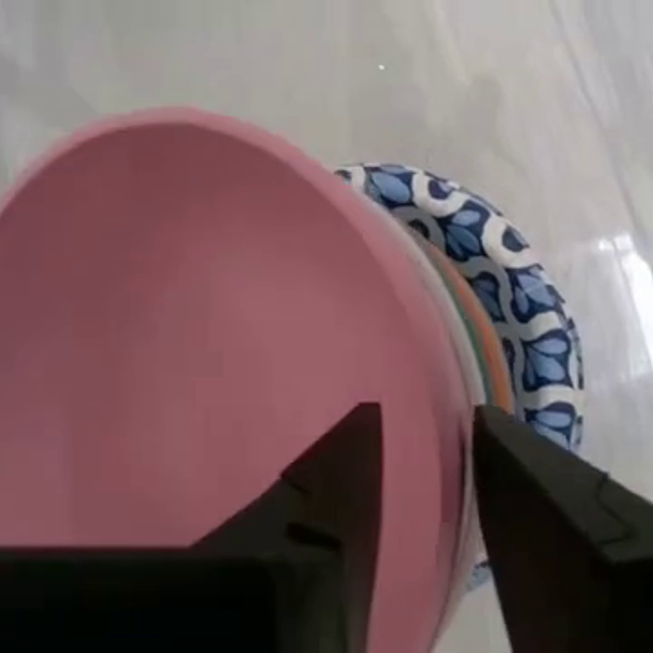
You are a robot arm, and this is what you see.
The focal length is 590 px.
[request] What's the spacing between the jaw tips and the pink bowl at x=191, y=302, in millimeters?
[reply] 94 mm
